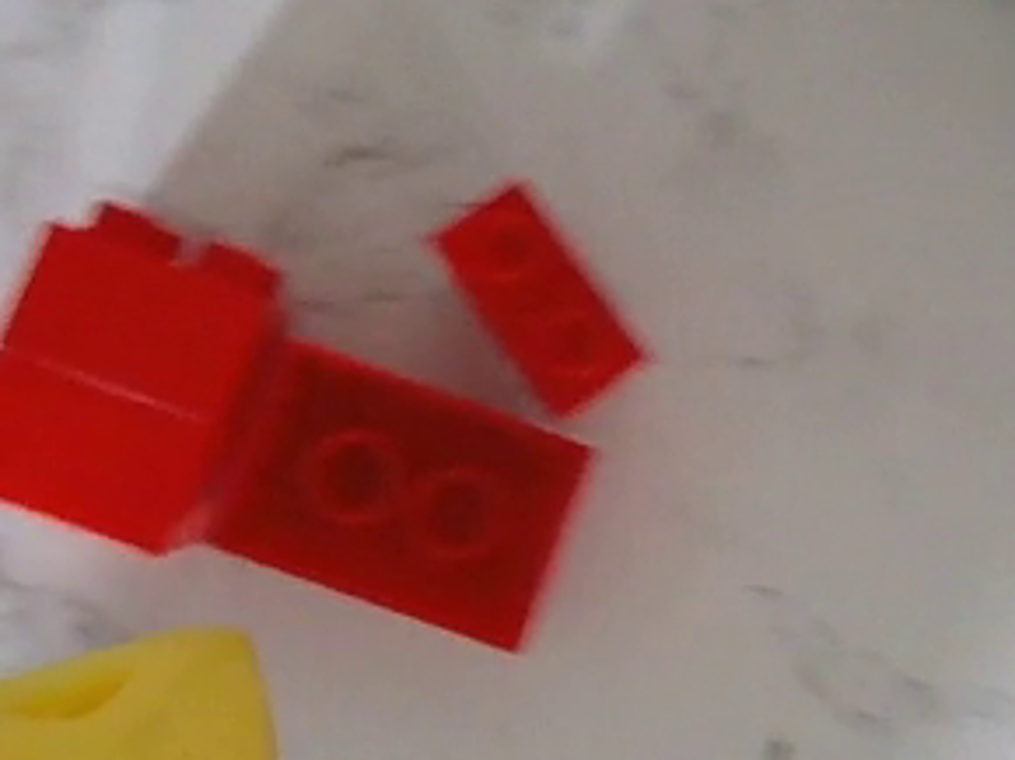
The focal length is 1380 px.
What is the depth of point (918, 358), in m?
0.235
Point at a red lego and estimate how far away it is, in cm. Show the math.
Location: (516, 271)
Edge pixels: (474, 212), (602, 391)
Size in the image = sqrt((602 - 474)**2 + (391 - 212)**2) = 220 px
Real size ~ 3.0 cm
Distance = focal length * real size / size in the image = 1380 * 3.0 / 220 = 18.8 cm
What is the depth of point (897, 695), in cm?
22.8
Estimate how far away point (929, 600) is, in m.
0.231
